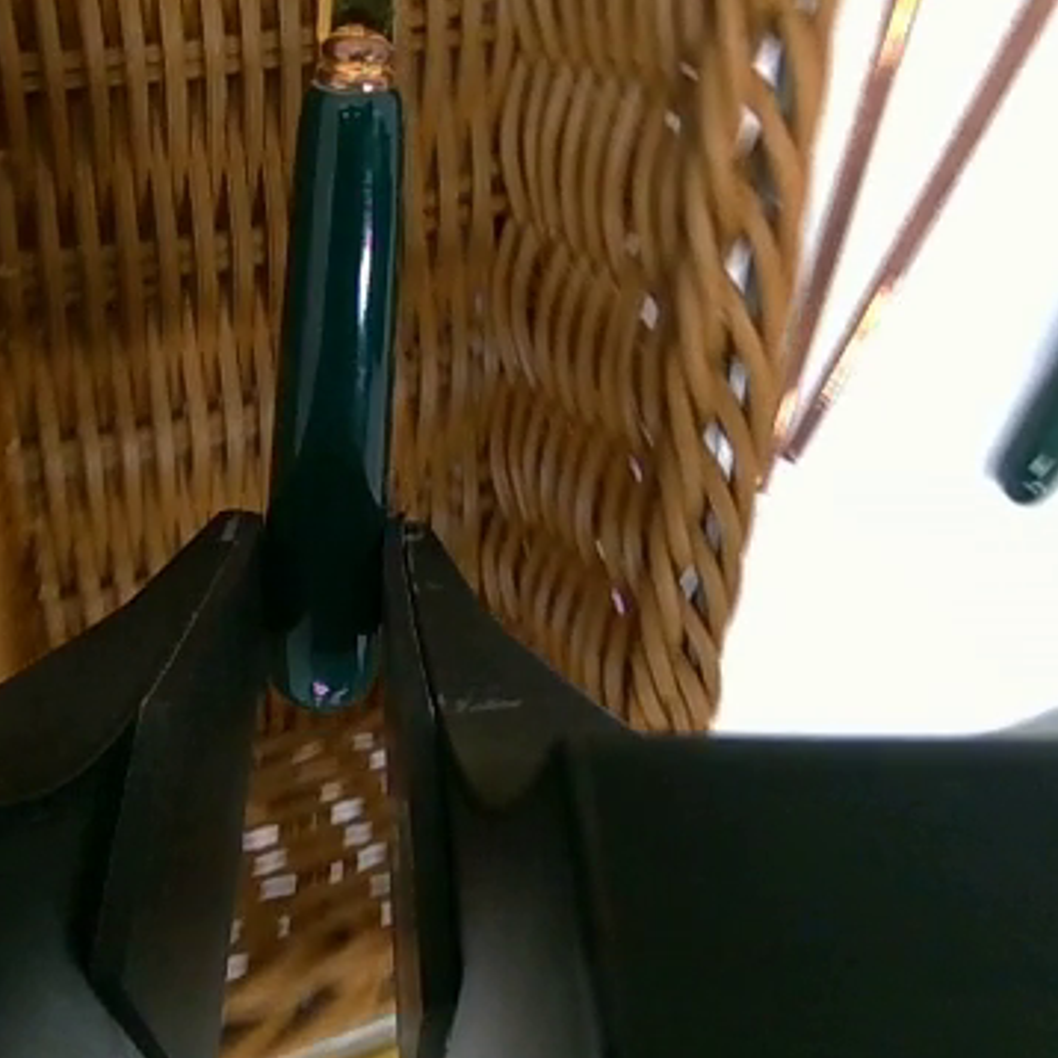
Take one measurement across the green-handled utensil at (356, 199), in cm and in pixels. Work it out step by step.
Physical size ≈ 1.1 cm
Edges: (292, 195), (399, 202)
Size in the image = √((399 - 292)² + (202 - 195)²) = 107 px
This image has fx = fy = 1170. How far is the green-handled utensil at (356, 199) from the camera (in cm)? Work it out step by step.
Distance = focal length × physical size / size in the image = 1170 × 1.1 / 107 = 12.0 cm
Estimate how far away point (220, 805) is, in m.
0.11
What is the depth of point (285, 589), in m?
0.14
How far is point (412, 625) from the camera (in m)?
0.10
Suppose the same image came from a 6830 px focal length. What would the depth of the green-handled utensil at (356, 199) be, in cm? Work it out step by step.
Distance = focal length × physical size / size in the image = 6830 × 1.1 / 107 = 70.2 cm
